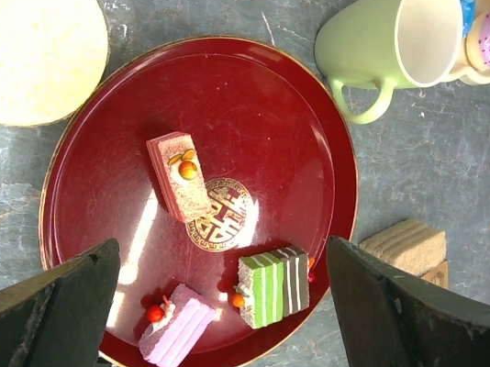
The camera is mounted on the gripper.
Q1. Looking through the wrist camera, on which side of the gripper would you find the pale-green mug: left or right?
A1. right

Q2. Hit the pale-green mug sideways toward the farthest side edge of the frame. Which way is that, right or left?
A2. left

